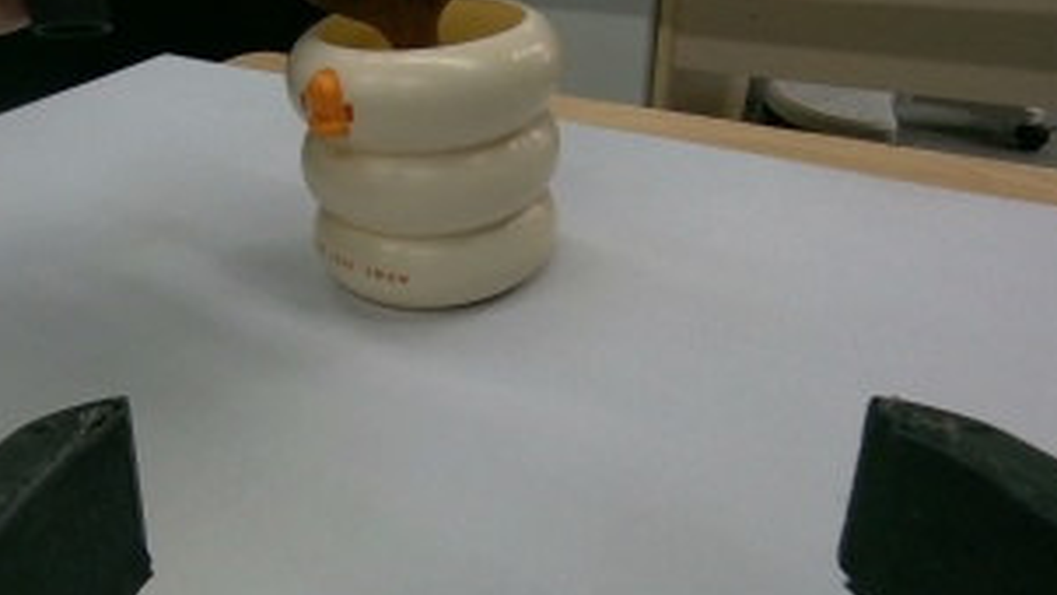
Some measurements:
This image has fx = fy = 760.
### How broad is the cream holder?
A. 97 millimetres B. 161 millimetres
A. 97 millimetres

